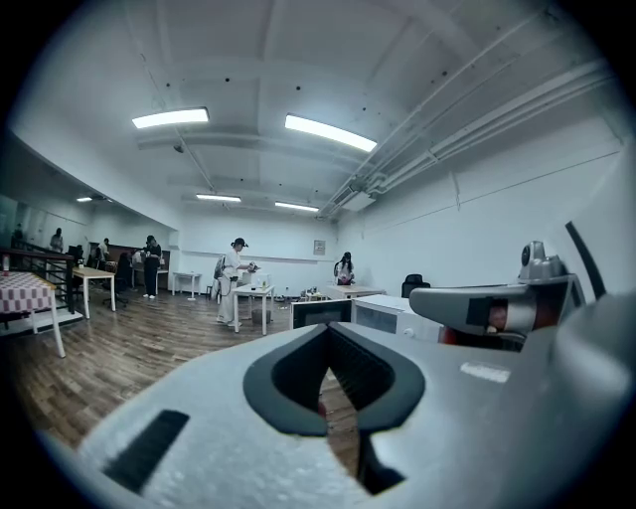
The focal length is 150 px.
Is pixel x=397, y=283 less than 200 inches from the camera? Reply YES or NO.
YES

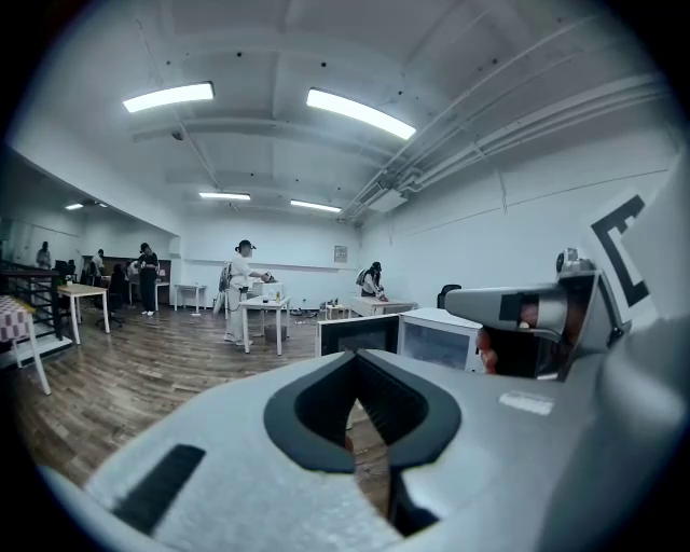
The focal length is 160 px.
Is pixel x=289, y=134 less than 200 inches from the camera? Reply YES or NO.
YES

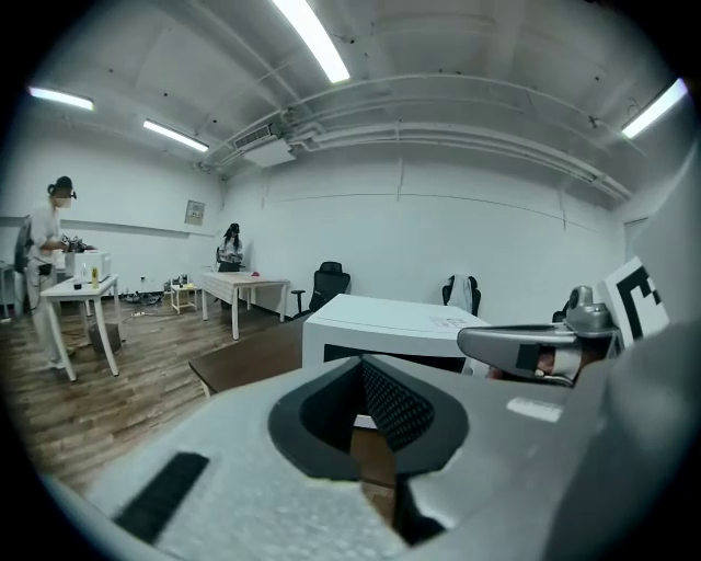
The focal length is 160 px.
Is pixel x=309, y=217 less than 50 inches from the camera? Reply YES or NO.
NO

